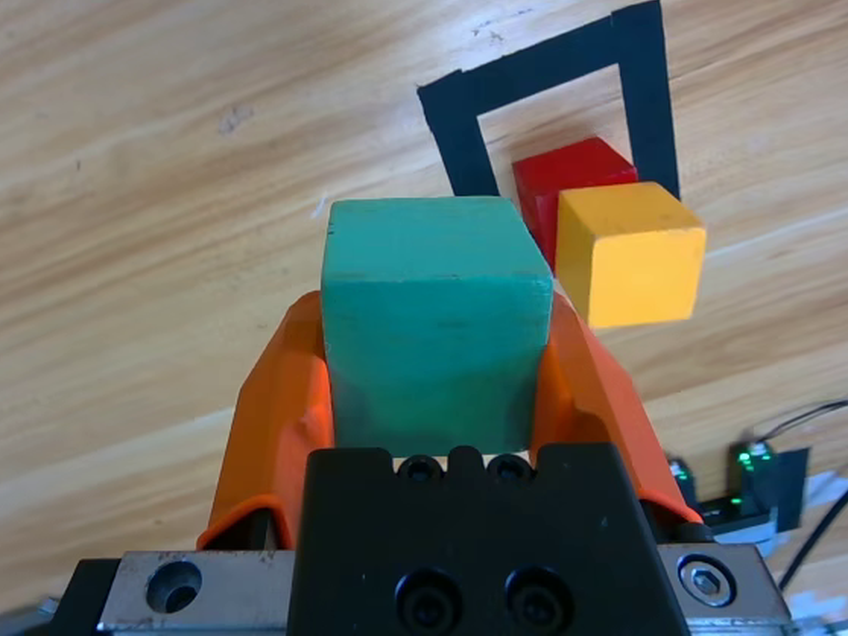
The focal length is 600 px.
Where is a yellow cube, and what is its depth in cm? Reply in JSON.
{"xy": [629, 241], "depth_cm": 20.0}
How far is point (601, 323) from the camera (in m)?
0.22
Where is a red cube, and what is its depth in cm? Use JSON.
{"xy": [590, 163], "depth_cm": 24.6}
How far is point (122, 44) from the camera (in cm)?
23.3
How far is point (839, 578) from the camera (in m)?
0.47
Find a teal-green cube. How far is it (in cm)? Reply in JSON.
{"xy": [435, 285], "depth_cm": 10.6}
